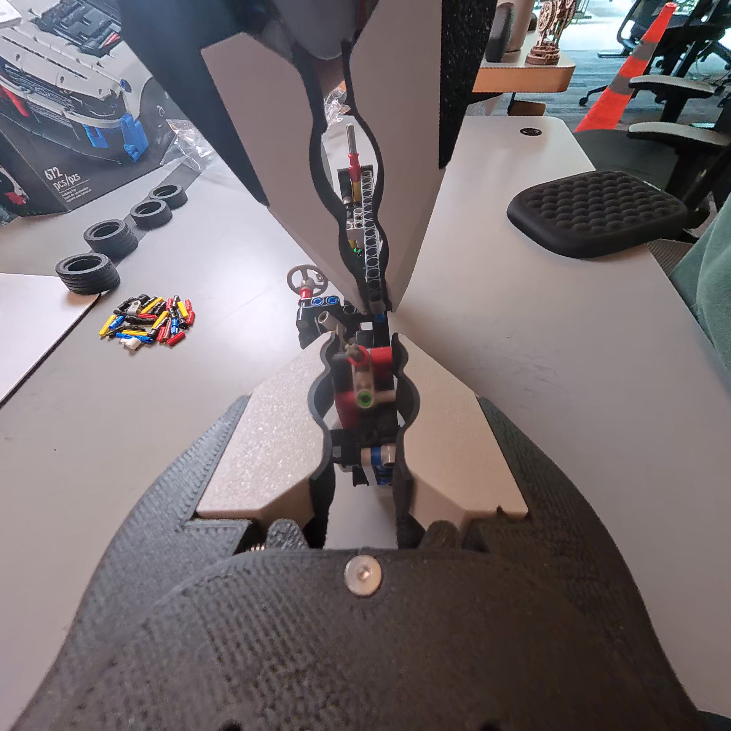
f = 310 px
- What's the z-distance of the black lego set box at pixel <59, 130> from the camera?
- Roughly 36.8 centimetres.
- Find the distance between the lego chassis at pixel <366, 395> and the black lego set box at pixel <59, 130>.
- Somewhere around 53.2 centimetres.
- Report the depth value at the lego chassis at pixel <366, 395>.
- Maybe 11.9 centimetres.
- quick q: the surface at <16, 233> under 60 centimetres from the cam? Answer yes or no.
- yes
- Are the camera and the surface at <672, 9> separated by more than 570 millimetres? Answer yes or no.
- yes
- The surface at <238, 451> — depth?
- Estimated at 7.6 centimetres.
